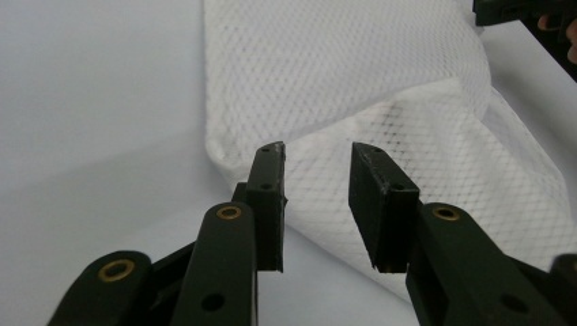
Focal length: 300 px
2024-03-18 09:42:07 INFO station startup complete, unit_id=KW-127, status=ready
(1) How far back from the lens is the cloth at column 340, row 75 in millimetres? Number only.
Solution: 225
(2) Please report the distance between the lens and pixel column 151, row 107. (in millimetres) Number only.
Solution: 160
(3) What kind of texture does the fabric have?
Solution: It has a repeating, net-like diamond pattern.
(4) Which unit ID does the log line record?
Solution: KW-127
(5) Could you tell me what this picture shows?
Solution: The black jaws of a gripper are held open over a folded piece of white, textured fabric on a pale surface, with part of another dark device at the top right.
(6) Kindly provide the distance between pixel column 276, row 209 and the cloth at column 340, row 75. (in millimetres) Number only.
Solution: 172
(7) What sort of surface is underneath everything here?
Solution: A plain, pale surface
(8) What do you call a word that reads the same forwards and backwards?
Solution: A palindrome
